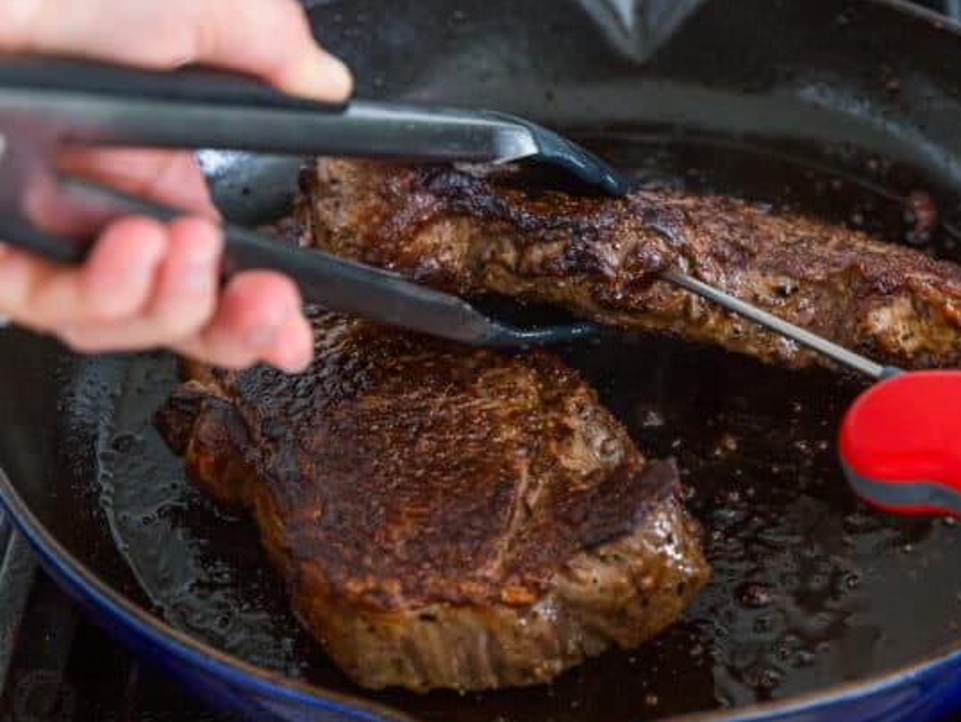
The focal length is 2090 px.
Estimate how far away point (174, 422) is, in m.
0.513
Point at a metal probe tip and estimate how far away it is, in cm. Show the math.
Location: (779, 326)
Opposite edges: (661, 272), (895, 374)
Size in pixels = √((895 − 661)² + (374 − 272)²) = 255 px
Actual size ≈ 6.2 cm
Distance = focal length × actual size ÷ size in pixels = 2090 × 6.2 ÷ 255 = 50.8 cm
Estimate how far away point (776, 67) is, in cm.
63.7
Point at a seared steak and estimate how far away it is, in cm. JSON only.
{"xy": [654, 240], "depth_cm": 52.7}
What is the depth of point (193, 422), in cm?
50.9
